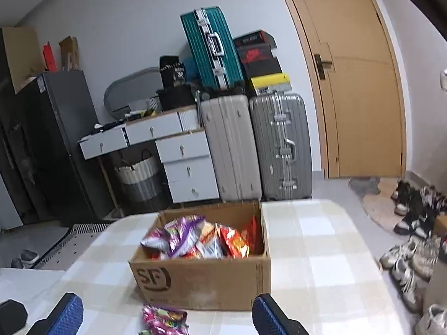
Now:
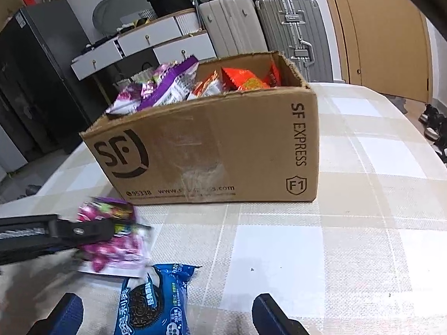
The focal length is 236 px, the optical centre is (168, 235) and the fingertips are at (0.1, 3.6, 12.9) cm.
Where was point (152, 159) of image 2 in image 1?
[173, 284]
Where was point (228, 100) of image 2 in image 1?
[222, 262]
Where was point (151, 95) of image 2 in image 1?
[177, 244]
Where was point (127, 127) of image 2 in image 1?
[161, 265]
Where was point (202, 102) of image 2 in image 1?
[208, 261]
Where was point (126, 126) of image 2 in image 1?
[161, 264]
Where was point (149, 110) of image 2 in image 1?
[176, 259]
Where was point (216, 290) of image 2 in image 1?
out of view
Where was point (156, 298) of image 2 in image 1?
out of view
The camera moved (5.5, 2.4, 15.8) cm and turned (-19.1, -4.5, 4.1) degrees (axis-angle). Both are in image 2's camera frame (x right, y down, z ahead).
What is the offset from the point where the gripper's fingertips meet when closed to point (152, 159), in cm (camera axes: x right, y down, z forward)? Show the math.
Match in image 1: (173, 284)
Lens distortion: too large to triangulate
Depth ≈ 21.8 cm
Right of the camera ≈ -1.5 cm
Down from the camera ≈ -7.3 cm
From the fingertips = (right, down, depth) − fingertips = (-1.5, -7.3, 21.8) − (0.1, 3.6, 12.9) = (-1.6, -10.9, 8.9) cm
Between the fingers? no
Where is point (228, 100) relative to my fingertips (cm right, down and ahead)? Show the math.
Match in image 1: (222, 262)
Lens distortion: too large to triangulate
Depth ≈ 14.7 cm
Right of the camera ≈ 4.4 cm
Down from the camera ≈ -9.8 cm
From the fingertips = (right, down, depth) − fingertips = (4.4, -9.8, 14.7) − (0.1, 3.6, 12.9) = (4.3, -13.4, 1.8) cm
Between the fingers? no
